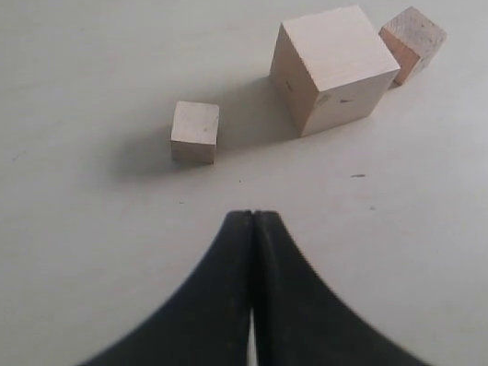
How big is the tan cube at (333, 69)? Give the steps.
True size ≈ 11.2 cm
Opposite edges: (305, 15), (358, 118)
Apparent size = √((358 − 305)² + (118 − 15)²) = 116 px
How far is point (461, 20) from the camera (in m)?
0.54
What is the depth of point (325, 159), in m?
0.43
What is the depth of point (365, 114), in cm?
44.7
